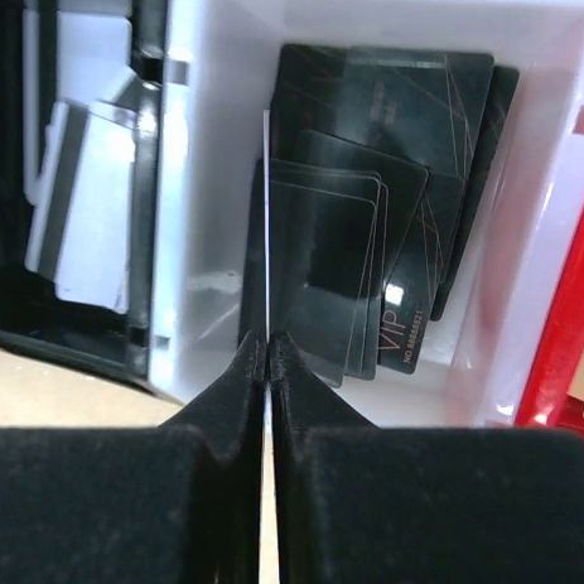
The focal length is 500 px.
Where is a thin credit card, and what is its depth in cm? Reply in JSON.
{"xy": [506, 76], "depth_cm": 17.5}
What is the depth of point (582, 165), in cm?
12.1
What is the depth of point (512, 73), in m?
0.175
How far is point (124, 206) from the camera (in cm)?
23.0
